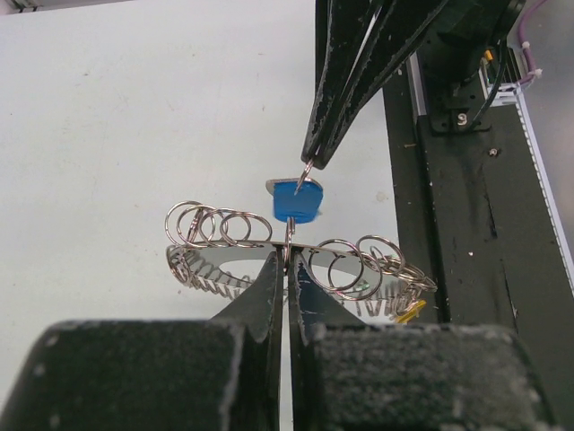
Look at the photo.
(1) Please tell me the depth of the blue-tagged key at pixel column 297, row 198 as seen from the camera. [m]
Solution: 0.165
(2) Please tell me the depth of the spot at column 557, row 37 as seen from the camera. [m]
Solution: 0.468
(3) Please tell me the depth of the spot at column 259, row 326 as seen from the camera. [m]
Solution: 0.076
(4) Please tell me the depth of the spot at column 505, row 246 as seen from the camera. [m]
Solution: 0.367
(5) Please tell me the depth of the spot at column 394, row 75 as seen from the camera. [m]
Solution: 0.495
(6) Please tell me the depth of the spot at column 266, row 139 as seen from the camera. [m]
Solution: 0.466
